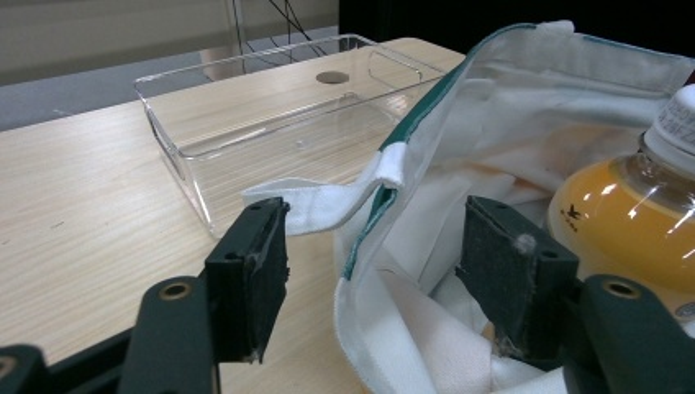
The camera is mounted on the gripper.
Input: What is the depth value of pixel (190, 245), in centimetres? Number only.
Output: 27
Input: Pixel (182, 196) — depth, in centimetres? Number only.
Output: 31
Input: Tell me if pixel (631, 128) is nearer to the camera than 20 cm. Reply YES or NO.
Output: NO
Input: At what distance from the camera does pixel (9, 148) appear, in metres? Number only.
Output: 0.36
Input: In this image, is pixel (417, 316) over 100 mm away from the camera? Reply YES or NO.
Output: YES
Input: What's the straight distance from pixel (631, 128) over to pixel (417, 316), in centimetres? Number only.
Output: 22
